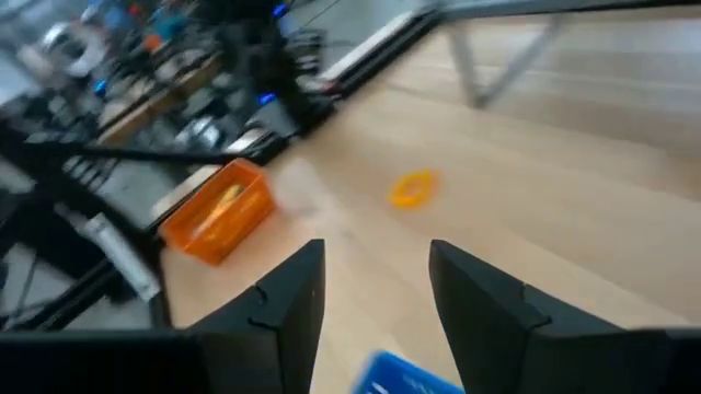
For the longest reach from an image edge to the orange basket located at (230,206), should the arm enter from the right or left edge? right
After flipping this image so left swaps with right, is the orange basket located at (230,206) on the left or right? right
